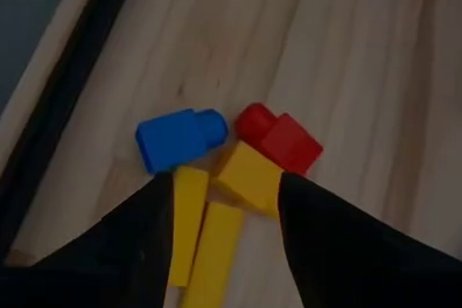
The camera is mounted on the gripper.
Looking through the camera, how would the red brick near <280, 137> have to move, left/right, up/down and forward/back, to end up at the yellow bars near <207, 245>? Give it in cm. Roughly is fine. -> 5 cm left, 7 cm down and 1 cm back
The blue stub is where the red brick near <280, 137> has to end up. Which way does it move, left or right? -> Left
